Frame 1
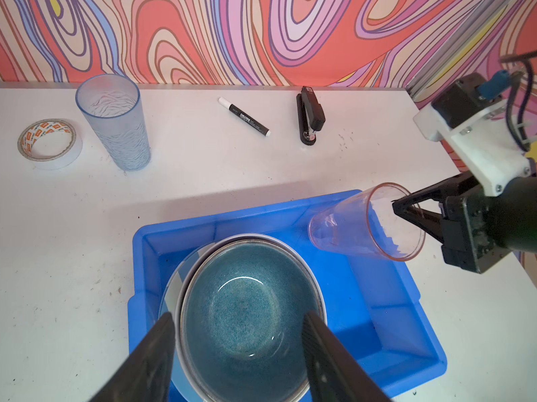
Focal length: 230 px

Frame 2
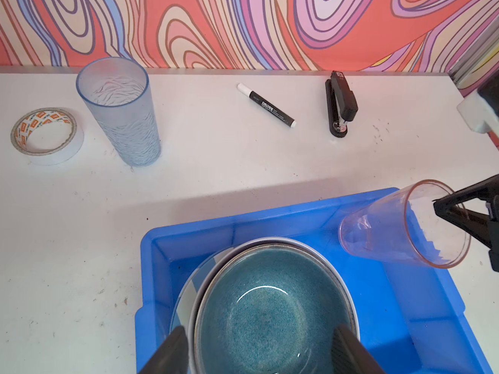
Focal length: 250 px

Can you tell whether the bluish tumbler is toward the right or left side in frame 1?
left
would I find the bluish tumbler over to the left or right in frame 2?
left
